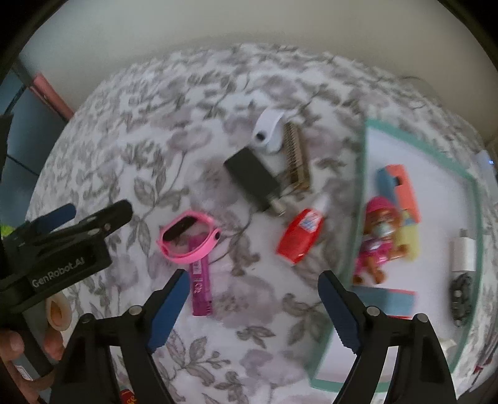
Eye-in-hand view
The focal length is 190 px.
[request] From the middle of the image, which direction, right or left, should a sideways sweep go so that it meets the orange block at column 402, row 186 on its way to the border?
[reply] right
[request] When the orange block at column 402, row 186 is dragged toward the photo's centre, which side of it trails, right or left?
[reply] right
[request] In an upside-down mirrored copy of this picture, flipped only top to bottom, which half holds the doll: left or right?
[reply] right
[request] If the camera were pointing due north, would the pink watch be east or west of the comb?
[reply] west
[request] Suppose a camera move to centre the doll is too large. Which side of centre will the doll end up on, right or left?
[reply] left
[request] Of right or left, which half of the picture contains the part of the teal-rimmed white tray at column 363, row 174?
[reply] right
